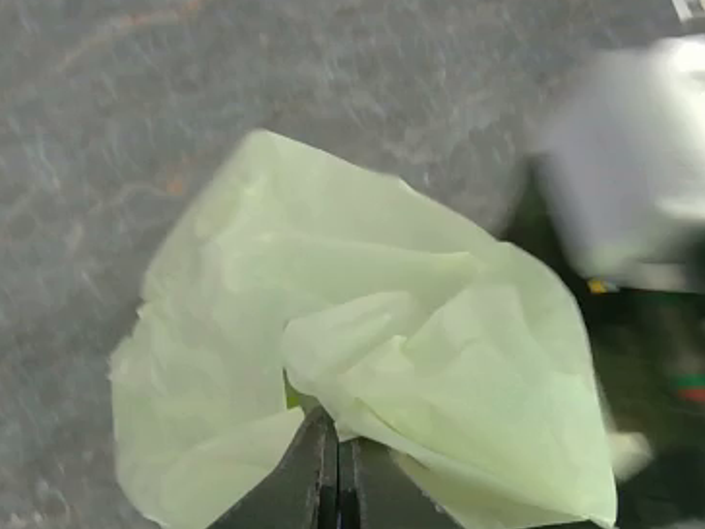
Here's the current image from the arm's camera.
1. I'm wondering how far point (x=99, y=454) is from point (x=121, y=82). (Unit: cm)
27.9
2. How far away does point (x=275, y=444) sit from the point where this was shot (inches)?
5.8
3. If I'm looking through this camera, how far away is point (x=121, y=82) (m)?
0.581
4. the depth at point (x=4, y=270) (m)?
0.513
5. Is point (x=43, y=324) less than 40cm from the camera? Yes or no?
no
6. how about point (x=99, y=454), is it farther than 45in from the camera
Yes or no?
no
